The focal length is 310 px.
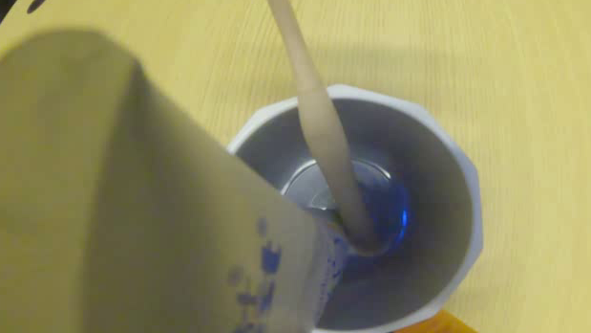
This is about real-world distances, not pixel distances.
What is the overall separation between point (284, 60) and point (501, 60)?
159mm

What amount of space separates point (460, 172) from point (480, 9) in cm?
21.0

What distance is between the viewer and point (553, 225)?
0.490 feet

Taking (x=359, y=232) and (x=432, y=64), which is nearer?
(x=359, y=232)

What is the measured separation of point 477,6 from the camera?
186 mm

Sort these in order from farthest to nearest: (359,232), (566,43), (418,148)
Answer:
1. (566,43)
2. (359,232)
3. (418,148)

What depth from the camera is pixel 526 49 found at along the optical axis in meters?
0.173

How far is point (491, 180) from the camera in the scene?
164 mm

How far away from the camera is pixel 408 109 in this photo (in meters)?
0.080

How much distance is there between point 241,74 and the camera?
20.1cm

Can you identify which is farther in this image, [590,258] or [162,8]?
[162,8]

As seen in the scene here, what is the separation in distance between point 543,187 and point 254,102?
204mm

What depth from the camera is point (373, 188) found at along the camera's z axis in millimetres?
145

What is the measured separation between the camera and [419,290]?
0.266ft

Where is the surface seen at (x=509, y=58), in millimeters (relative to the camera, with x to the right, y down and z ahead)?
(156, -89, 174)

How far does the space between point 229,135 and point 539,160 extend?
0.683ft

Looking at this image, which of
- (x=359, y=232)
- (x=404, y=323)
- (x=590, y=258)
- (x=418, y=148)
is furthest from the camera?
(x=590, y=258)

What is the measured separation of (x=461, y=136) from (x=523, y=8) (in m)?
0.164

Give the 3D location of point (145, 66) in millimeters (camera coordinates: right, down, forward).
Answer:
(-125, -87, 216)

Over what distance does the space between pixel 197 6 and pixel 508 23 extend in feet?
0.863

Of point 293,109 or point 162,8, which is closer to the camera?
point 293,109

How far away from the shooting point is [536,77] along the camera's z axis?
16.8 centimetres

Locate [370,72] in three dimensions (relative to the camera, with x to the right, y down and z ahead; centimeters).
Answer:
(4.8, -6.9, 18.7)
